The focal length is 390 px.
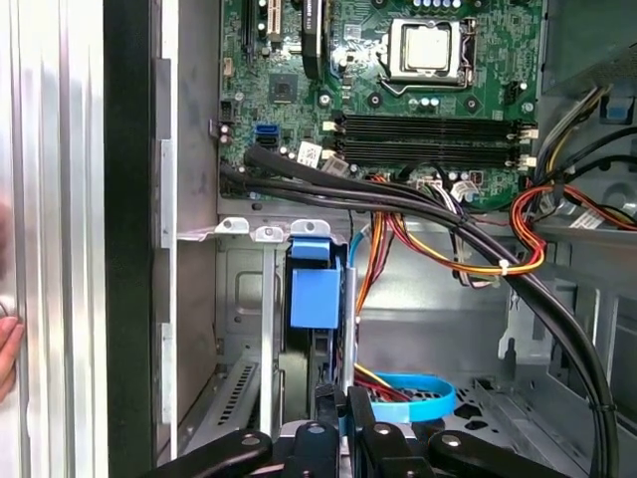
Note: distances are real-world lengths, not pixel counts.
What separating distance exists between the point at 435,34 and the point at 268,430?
0.955ft

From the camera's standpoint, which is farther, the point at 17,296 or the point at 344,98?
the point at 17,296

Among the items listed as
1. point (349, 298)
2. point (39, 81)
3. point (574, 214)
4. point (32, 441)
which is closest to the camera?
point (349, 298)

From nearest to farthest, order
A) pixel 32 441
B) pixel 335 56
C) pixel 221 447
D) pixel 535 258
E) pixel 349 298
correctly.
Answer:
1. pixel 221 447
2. pixel 349 298
3. pixel 535 258
4. pixel 335 56
5. pixel 32 441

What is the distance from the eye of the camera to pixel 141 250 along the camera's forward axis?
0.156 meters

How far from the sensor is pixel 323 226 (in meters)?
0.171

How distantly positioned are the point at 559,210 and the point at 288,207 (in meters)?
0.199

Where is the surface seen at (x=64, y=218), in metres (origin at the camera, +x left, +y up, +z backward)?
(0.217, 0.022, -0.332)

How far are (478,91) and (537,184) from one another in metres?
0.084

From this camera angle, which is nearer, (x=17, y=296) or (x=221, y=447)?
(x=221, y=447)

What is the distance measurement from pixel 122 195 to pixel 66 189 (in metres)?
0.224

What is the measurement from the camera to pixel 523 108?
0.302 metres

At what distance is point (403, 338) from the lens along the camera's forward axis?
33.2cm

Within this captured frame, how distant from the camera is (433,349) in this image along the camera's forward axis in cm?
33.3

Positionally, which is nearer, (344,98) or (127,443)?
(127,443)

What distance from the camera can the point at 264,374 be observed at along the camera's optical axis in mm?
181

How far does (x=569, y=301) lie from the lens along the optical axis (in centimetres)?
31.4

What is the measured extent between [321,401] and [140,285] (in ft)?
0.277

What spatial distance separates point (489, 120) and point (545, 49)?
76 millimetres

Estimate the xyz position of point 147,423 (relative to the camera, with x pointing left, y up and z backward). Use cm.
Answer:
(7.1, -7.5, -16.2)

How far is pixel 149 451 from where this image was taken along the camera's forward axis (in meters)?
0.164

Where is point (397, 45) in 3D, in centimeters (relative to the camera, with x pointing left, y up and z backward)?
(-5.9, 15.0, -29.5)

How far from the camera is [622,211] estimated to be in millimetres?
306
